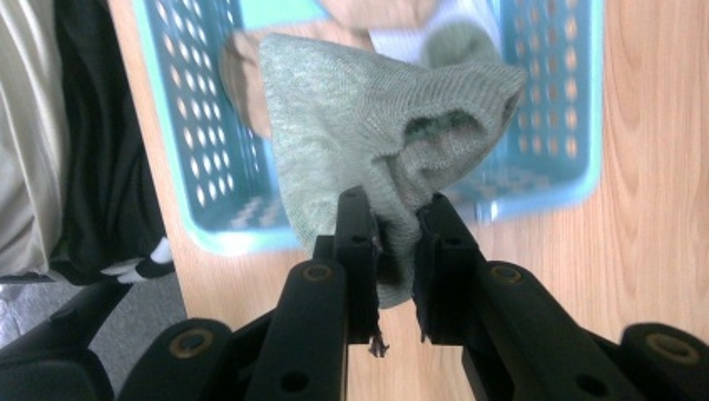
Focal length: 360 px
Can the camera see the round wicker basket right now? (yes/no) No.
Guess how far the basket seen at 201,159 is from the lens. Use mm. 196 millimeters.
